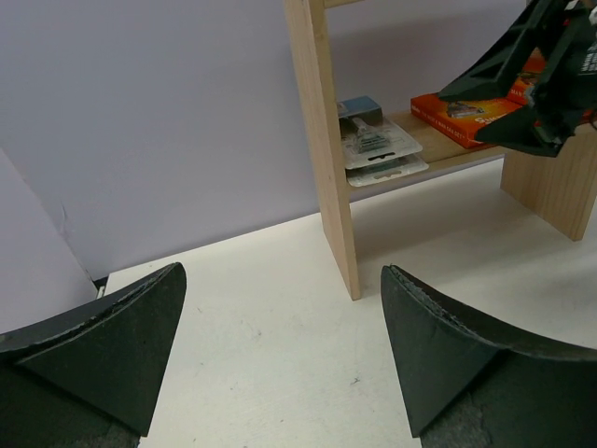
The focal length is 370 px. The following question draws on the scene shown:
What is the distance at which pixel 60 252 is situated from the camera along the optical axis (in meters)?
0.699

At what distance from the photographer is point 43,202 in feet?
2.204

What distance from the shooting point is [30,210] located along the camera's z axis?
25.26 inches

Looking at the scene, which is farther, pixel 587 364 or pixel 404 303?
pixel 404 303

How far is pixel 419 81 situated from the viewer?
0.702 meters

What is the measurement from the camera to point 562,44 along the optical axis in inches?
11.93

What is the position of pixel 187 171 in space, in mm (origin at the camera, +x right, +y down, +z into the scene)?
(-209, -109, 704)

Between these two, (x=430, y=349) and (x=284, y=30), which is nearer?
(x=430, y=349)

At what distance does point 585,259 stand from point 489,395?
0.654 metres

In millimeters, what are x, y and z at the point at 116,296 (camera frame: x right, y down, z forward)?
(-52, 19, 105)

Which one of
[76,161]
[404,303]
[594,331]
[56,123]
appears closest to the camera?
[404,303]

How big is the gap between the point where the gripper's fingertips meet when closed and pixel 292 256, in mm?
564

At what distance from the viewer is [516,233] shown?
0.642 m

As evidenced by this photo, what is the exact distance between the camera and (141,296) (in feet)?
0.353

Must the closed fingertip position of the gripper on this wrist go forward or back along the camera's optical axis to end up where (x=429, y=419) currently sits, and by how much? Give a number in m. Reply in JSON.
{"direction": "back", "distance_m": 0.053}

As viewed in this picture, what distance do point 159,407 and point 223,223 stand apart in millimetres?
383

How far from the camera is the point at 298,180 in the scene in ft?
2.526

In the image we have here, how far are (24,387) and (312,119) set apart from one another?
483 mm

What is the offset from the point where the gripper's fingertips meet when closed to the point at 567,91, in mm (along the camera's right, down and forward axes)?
(238, -134, 163)

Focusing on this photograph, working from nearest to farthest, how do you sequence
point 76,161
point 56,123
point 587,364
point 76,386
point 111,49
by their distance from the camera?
point 587,364 < point 76,386 < point 111,49 < point 56,123 < point 76,161

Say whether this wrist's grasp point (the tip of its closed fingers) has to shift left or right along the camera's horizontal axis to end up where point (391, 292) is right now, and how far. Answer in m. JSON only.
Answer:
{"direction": "right", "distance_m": 0.040}

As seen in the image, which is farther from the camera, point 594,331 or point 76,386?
point 594,331

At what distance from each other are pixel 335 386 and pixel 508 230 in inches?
16.81

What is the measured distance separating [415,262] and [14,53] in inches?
27.98

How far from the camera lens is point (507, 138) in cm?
39.0

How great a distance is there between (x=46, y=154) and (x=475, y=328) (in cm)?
74.0

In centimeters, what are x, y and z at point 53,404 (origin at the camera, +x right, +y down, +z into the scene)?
(-4.7, 3.4, 7.0)
